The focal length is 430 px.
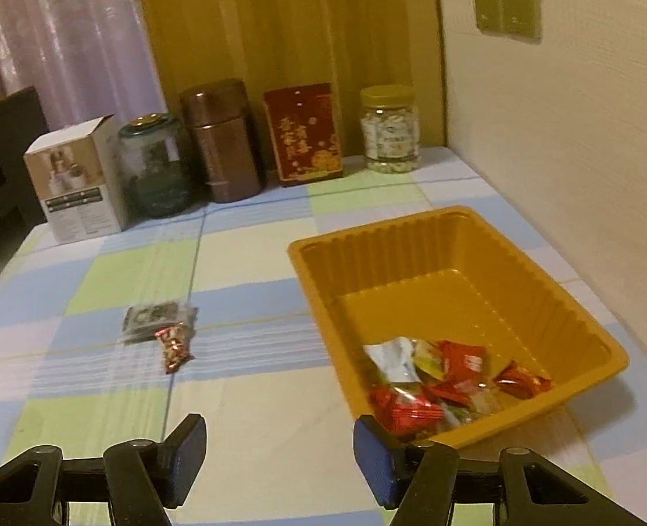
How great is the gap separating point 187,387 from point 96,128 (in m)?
0.465

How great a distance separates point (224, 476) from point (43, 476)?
0.878 ft

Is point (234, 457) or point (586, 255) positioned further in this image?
point (586, 255)

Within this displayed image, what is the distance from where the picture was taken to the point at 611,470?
10.03 inches

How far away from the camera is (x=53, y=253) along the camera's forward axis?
0.651m

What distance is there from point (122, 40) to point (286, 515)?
158.6cm

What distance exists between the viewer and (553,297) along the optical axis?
340 mm

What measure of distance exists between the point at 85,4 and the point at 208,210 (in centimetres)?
120.2

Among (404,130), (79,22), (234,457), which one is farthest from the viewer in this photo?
(79,22)

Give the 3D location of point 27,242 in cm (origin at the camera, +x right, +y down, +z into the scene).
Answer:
(-57.7, -5.9, 71.3)

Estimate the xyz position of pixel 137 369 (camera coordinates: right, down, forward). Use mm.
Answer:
(-191, 107, 408)

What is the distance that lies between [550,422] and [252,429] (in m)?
0.249

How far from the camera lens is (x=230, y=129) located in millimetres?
658

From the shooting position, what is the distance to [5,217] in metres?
0.805

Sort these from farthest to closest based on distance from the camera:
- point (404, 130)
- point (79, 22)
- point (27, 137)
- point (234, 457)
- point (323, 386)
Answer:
point (79, 22)
point (27, 137)
point (404, 130)
point (323, 386)
point (234, 457)

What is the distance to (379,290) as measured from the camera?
47.1cm

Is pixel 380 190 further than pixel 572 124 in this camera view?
Yes

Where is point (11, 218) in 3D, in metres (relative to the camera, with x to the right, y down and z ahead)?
(-0.706, -0.127, 0.809)

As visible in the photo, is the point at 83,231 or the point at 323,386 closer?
the point at 323,386

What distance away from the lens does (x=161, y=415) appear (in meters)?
0.357

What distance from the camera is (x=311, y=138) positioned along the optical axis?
687 millimetres

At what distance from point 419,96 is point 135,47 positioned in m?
1.103

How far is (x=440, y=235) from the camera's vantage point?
47.4cm
